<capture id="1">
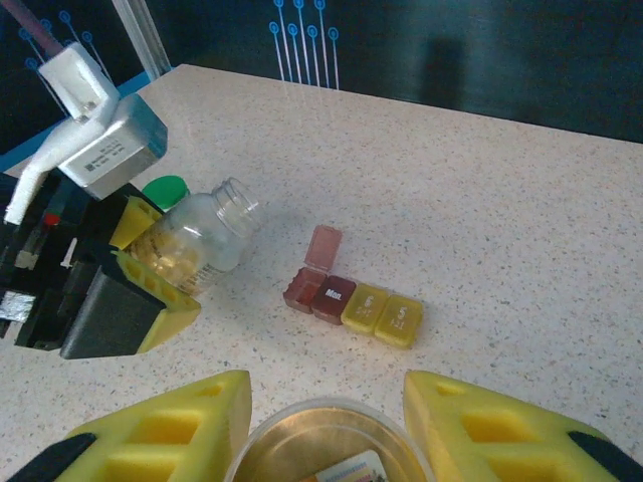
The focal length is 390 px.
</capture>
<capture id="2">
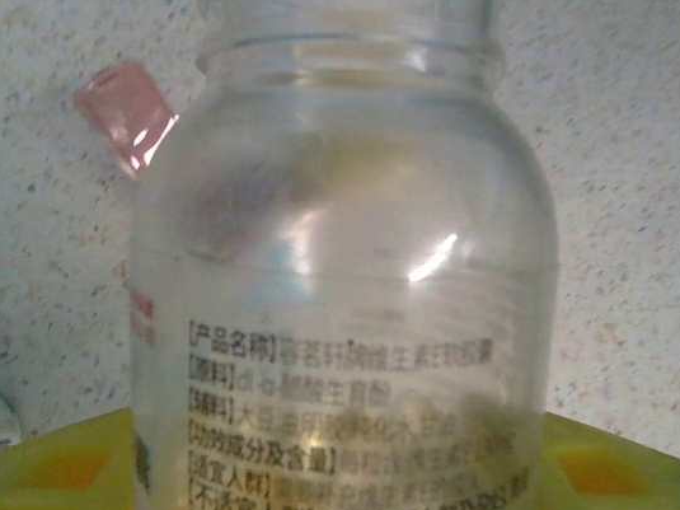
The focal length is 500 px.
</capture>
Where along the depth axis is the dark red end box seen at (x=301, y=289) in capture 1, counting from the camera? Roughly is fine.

The dark red end box seen at (x=301, y=289) in capture 1 sits about 35 centimetres away.

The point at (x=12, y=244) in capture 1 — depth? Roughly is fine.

Estimated at 17 centimetres.

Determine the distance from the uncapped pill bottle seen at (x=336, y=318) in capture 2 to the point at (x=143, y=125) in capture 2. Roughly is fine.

I get 16 centimetres.

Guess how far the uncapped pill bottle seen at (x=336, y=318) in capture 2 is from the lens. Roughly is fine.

Depth: 4 centimetres.

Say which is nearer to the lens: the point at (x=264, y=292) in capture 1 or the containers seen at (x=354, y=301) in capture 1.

The containers seen at (x=354, y=301) in capture 1 is in front.

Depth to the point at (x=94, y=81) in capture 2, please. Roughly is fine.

That's 17 centimetres.

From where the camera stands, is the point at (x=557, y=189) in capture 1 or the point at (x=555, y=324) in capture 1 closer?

Pretty sure it's the point at (x=555, y=324) in capture 1.

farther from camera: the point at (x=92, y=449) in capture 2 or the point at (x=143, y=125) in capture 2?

The point at (x=143, y=125) in capture 2 is further.

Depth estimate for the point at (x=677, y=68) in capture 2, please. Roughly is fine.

About 28 centimetres.

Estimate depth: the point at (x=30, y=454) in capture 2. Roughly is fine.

The camera is 7 centimetres from the point at (x=30, y=454) in capture 2.

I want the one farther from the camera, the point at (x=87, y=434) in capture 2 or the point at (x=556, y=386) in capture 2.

Farther: the point at (x=556, y=386) in capture 2

